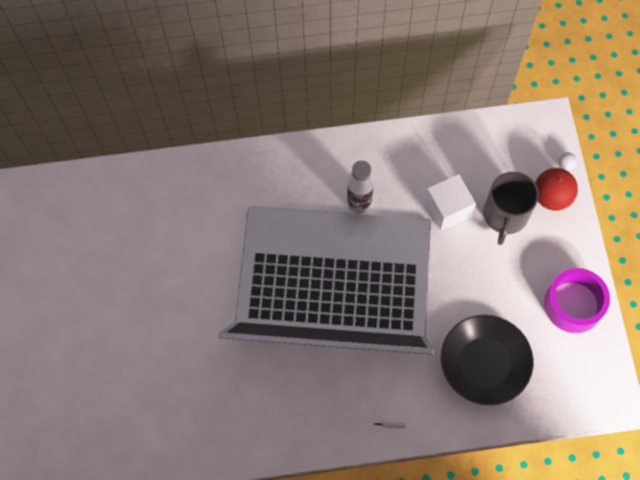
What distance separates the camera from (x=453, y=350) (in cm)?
164.0

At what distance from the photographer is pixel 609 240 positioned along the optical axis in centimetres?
248.5

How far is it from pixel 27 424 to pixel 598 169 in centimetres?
154.0

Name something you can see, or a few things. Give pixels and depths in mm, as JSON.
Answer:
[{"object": "mug", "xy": [511, 200], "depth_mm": 1736}, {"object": "ball", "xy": [567, 161], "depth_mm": 1732}]

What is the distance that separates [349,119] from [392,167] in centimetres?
53.3

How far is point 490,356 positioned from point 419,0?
0.661 meters

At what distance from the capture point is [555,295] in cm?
163.2

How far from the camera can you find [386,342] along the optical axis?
150.1cm

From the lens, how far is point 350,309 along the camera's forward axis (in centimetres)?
166.4

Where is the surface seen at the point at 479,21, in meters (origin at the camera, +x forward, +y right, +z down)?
(1.965, 0.301, -0.413)

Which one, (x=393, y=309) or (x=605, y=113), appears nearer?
(x=393, y=309)

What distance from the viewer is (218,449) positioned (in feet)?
5.255

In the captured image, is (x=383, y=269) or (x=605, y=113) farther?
(x=605, y=113)

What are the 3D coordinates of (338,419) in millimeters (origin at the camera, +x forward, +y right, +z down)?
(1616, 29, 279)

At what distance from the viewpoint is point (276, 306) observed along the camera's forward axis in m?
1.667

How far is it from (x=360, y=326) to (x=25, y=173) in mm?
628

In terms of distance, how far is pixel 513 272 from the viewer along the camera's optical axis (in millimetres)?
1696
